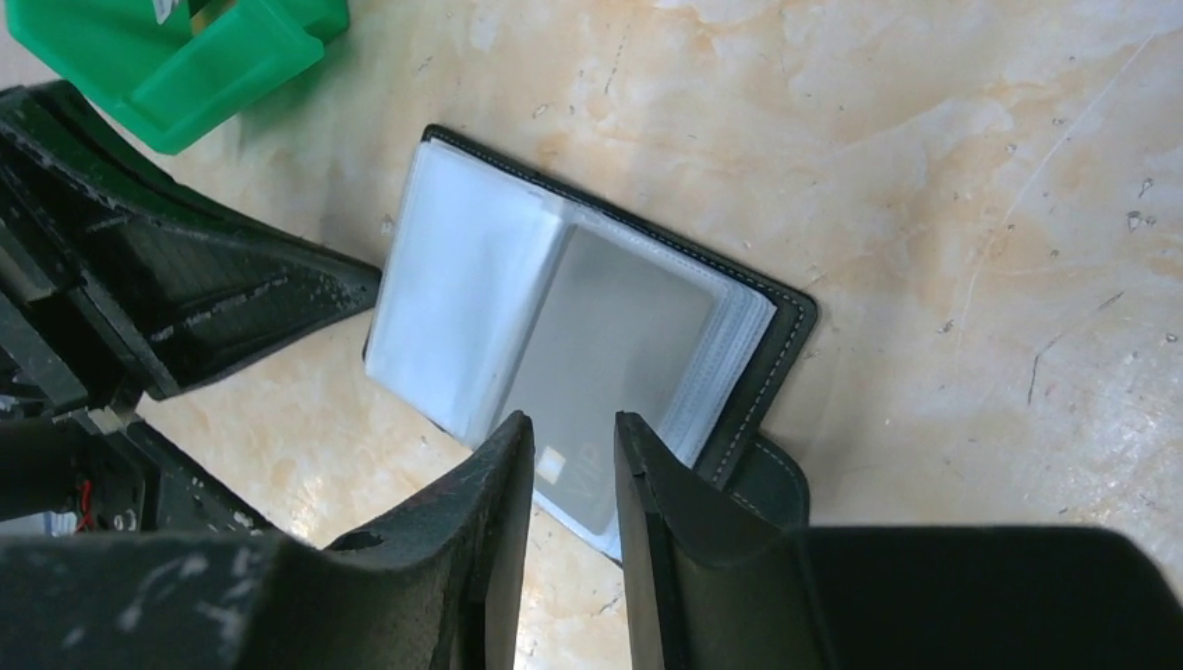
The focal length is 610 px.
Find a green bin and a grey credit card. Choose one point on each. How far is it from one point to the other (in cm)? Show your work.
Green bin: at (170, 77), depth ≈ 24.9 cm
Grey credit card: at (614, 338), depth ≈ 18.4 cm
Offset across the image ≈ 21.3 cm
Depth offset = 24.9 − 18.4 = 6.5 cm
Total distance = √(offset across the image² + depth offset²) = √(21.3² + 6.5²) = 22.3 cm
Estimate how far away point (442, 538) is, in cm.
7.2
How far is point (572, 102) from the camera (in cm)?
20.1
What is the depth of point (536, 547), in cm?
22.0
